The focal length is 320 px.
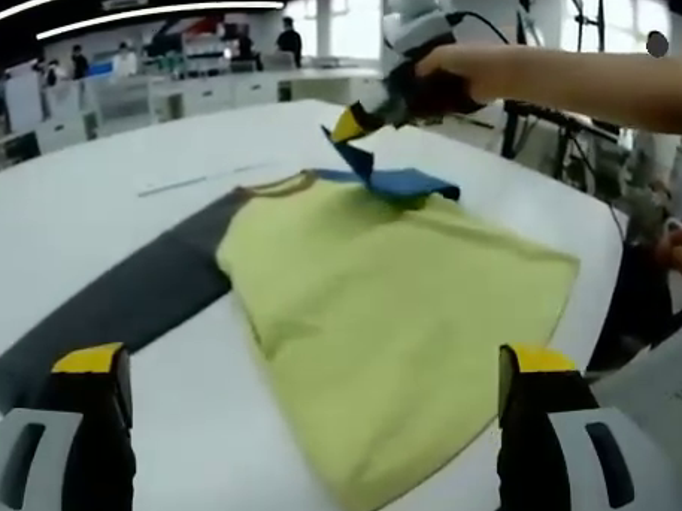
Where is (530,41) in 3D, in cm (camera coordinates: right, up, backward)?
(50.9, 52.1, -56.6)

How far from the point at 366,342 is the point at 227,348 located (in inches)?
4.24

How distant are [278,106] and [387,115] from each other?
0.876 m

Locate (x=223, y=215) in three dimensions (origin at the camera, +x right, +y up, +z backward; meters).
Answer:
(-0.154, 0.050, -0.393)

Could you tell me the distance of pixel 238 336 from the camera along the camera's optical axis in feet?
0.790

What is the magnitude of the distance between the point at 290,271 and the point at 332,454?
0.595ft

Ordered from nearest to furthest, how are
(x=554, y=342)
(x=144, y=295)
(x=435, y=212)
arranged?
1. (x=554, y=342)
2. (x=144, y=295)
3. (x=435, y=212)

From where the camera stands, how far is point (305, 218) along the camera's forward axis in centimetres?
38.6

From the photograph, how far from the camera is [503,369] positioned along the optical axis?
101 millimetres

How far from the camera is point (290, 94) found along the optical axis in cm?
271.8

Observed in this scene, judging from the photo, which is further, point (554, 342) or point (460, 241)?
point (460, 241)

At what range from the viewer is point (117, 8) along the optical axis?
3192mm

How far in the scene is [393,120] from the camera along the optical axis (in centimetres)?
30.5

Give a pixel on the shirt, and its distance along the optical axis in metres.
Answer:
(399,298), 0.283 metres

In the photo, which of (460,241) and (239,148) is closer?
(460,241)

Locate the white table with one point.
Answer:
[2, 253]

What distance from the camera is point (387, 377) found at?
0.705ft

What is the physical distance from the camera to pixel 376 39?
4.219 m

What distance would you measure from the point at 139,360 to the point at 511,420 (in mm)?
248
